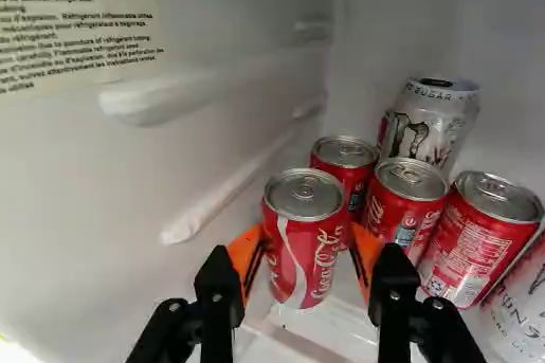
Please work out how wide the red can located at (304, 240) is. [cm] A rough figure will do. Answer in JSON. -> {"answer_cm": 5}
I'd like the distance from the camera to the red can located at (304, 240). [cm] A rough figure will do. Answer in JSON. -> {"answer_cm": 16}
